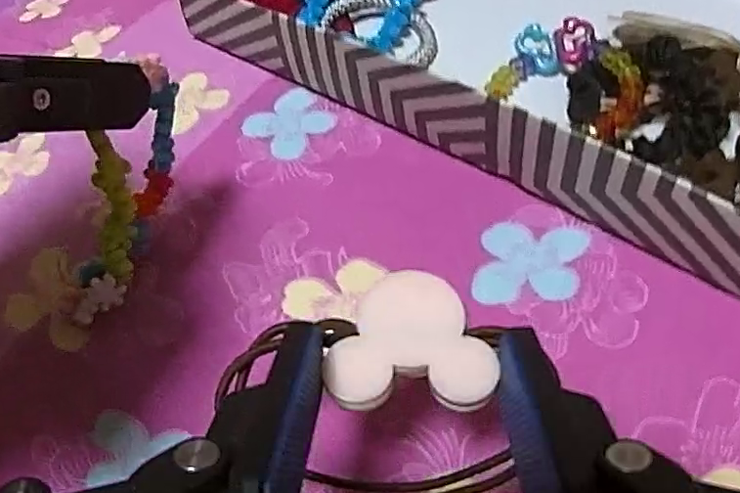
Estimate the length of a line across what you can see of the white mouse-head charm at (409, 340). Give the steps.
Physical size ≈ 3.0 cm
Opposite edges: (339, 340), (482, 340)
Apparent size = 482 - 339 = 143 px
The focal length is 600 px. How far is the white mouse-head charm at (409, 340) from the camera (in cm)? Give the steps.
Depth = focal length × physical size / apparent size = 600 × 3.0 / 143 = 12.6 cm
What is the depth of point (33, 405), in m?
0.159
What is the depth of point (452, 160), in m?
0.223
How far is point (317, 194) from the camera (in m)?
0.215
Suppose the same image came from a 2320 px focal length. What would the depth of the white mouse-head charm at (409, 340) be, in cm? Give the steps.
Depth = focal length × physical size / apparent size = 2320 × 3.0 / 143 = 48.7 cm
